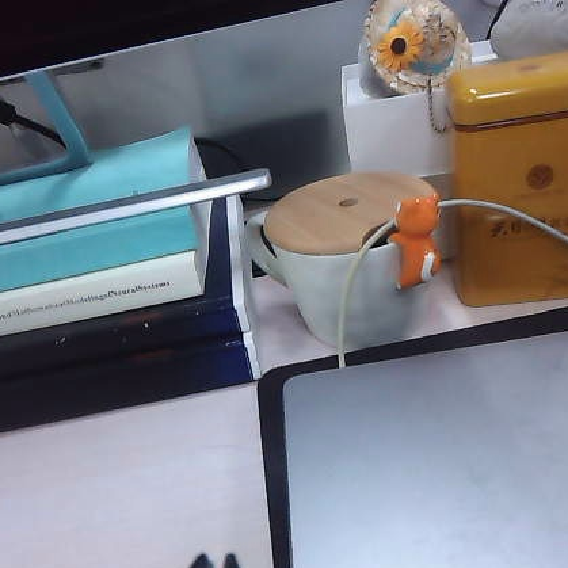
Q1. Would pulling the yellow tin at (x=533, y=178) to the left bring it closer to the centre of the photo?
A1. yes

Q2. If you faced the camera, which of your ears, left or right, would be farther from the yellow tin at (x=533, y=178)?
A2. right

